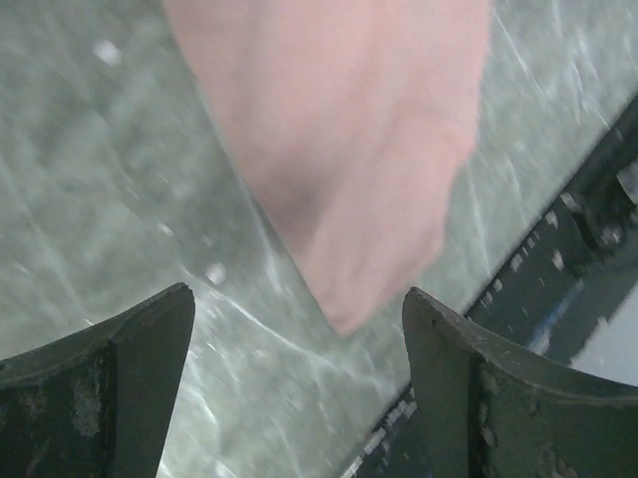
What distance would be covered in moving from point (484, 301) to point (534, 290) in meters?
0.046

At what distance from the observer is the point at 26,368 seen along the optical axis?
0.074 metres

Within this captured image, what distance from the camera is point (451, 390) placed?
96 mm

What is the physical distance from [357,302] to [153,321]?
133mm

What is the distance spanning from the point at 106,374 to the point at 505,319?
0.852ft

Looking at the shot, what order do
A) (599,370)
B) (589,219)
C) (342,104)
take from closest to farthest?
(342,104) → (589,219) → (599,370)

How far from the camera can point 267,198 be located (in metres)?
0.192

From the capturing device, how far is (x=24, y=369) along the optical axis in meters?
0.074

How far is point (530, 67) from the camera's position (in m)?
0.254

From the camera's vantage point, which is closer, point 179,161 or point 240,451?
point 179,161

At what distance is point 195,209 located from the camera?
0.179 meters

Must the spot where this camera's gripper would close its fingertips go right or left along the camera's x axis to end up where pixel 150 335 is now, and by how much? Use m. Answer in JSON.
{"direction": "left", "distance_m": 0.035}

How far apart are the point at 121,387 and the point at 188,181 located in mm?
101

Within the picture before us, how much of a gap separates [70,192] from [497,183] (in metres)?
0.224

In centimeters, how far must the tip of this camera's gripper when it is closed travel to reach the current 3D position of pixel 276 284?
5.5

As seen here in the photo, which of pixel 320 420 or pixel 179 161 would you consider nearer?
pixel 179 161

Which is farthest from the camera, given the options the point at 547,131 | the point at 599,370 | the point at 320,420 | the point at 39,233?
the point at 599,370

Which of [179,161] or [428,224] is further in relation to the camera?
[428,224]

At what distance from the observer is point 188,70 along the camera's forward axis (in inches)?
6.61

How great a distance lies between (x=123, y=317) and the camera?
108 mm

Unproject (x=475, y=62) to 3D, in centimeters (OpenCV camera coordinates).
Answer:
(8.4, -9.6, 23.3)

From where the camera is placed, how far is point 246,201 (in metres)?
0.189

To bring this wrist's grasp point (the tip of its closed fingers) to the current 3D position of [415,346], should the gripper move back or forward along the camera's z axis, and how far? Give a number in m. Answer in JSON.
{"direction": "back", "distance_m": 0.021}

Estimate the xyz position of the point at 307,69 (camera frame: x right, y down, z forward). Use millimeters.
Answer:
(-5, -75, 190)

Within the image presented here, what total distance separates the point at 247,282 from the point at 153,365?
87 mm

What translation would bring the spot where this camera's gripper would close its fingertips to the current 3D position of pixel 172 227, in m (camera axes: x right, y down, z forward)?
(-0.052, -0.023, 0.027)

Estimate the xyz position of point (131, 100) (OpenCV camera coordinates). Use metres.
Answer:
(-0.071, -0.052, 0.161)
